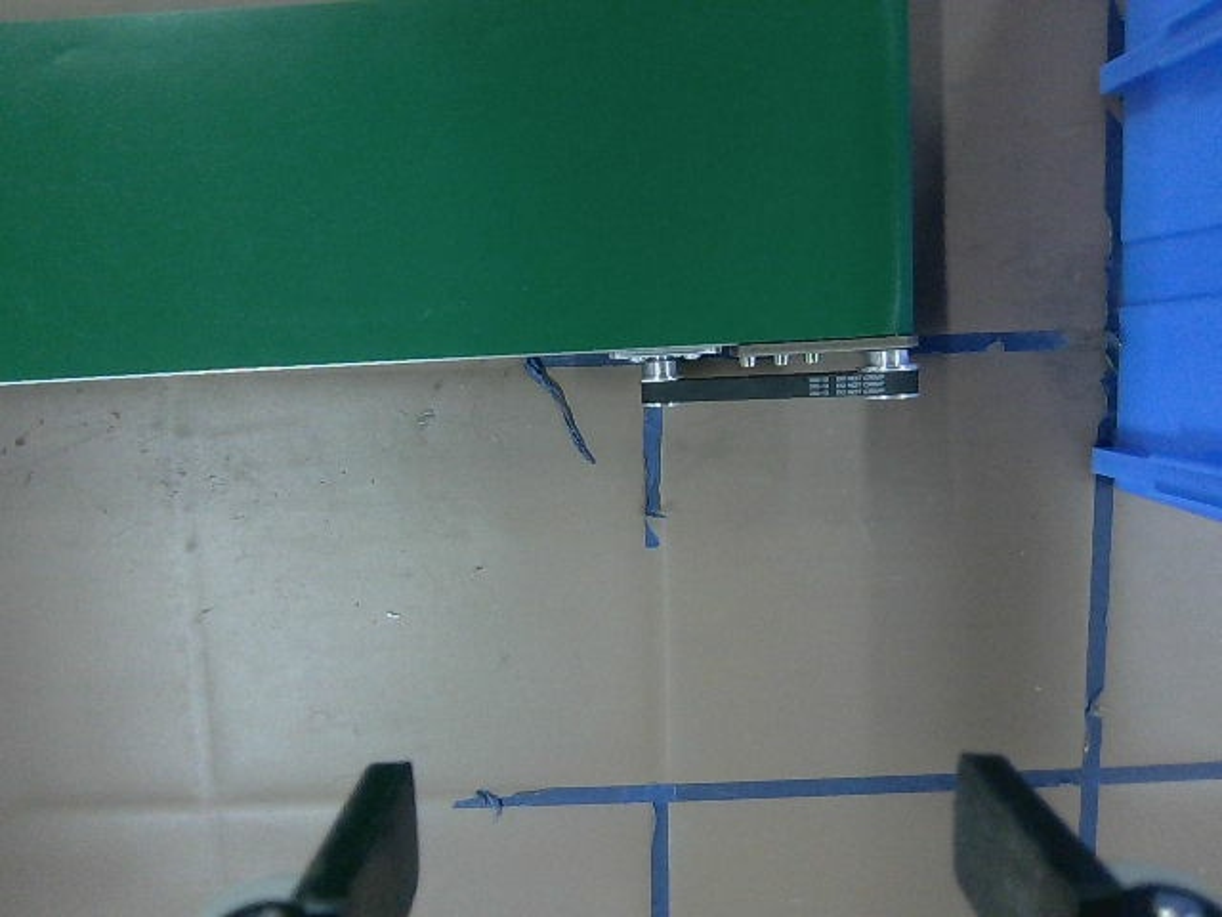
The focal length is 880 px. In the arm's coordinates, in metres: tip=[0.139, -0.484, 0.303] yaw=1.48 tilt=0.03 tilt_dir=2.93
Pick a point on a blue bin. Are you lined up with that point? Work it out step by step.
Blue bin: at (1165, 457)
Going straight down, the gripper lands at: (638, 532)
Offset right in the picture ≈ 0.239 m
Offset up in the picture ≈ 0.040 m
Picture right, in the arm's axes = (cos(yaw), sin(yaw)) = (cos(1.48), sin(1.48)) = (0.091, 0.996)
Picture up, in the arm's axes = (-sin(yaw), cos(yaw)) = (-0.996, 0.091)
Move = offset right · picture right + offset up · picture up = 0.239 · (0.091, 0.996) + 0.040 · (-0.996, 0.091) = (-0.018, 0.242) m
Goal = tip + move = (0.139, -0.484) + (-0.018, 0.242) = (0.121, -0.242) m
Length of the move = √((-0.018)² + 0.242²) = 0.243 m
Lined up (within 0.02 m)? 0.243 ≥ 0.02, so no
